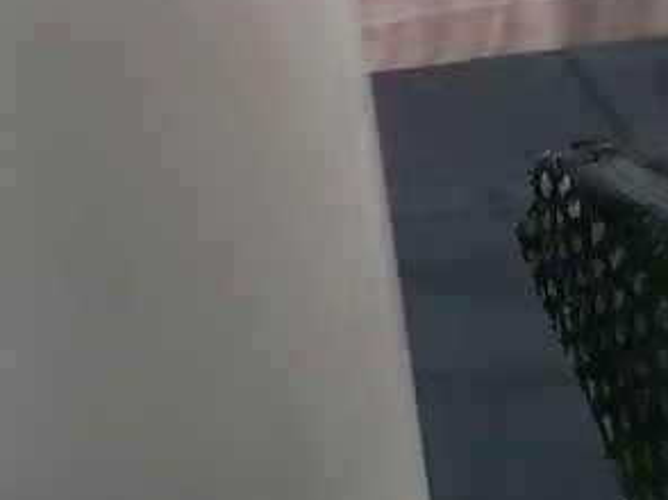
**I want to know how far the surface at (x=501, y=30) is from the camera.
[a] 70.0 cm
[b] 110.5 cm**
[b]

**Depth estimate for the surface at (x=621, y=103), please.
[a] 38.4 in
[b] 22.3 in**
[b]

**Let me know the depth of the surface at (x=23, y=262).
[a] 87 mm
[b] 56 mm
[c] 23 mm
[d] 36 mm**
[b]

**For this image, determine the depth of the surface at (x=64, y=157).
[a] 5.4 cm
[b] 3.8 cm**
[a]

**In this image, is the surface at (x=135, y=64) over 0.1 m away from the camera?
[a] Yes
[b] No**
[b]

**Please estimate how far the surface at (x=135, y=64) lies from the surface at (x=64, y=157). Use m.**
0.007 m.

